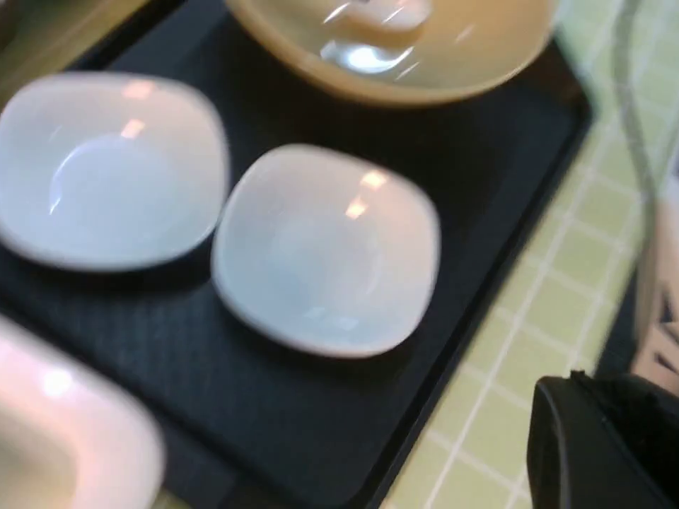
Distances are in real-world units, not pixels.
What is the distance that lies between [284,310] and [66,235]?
0.129 meters

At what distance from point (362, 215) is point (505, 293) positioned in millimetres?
107

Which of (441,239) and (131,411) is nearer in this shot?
(131,411)

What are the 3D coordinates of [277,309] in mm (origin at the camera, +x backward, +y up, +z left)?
(-366, -32, 35)

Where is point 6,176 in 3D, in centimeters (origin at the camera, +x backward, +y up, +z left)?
(-35.8, 4.3, 18.4)

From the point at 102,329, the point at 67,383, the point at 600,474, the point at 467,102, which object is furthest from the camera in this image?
the point at 467,102

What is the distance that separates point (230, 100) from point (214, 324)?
0.529ft

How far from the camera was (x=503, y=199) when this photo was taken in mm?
446

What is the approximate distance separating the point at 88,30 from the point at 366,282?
0.261m

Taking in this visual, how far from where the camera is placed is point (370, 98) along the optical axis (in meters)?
0.381

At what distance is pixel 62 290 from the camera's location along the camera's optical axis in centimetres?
36.4

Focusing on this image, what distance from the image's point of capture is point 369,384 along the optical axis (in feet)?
1.219

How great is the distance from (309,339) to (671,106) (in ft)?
1.217

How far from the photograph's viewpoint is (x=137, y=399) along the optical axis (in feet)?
1.130

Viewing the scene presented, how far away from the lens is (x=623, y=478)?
8.1 cm

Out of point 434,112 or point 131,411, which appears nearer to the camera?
point 131,411

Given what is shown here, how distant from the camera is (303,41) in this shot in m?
0.445

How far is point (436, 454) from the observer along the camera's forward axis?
362 millimetres

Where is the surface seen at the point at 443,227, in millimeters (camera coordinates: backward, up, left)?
(-426, 18, -69)

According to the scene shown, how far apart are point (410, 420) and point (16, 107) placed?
0.944 ft

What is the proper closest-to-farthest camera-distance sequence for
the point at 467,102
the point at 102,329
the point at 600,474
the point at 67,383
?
the point at 600,474 < the point at 67,383 < the point at 102,329 < the point at 467,102

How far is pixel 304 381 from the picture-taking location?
0.366m

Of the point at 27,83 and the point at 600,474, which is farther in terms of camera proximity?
the point at 27,83
